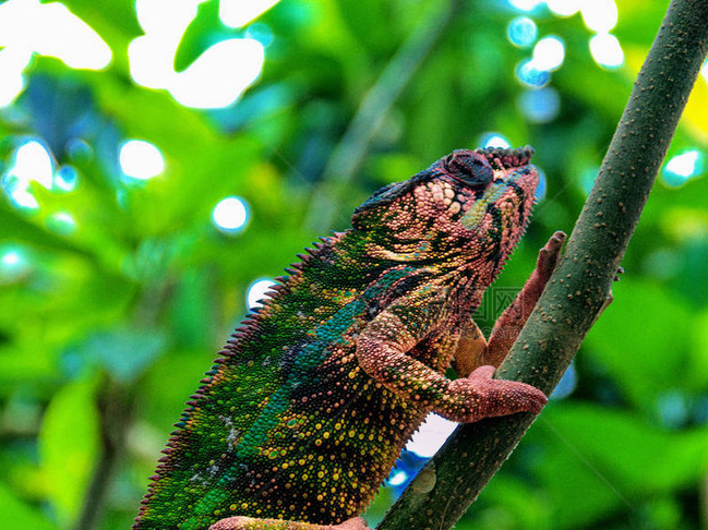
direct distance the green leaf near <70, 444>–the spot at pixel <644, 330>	0.355 m
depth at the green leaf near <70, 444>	0.747 m
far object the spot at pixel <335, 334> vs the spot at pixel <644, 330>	the spot at pixel <644, 330>
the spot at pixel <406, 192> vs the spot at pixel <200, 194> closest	the spot at pixel <406, 192>
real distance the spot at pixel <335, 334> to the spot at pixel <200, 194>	0.219 m
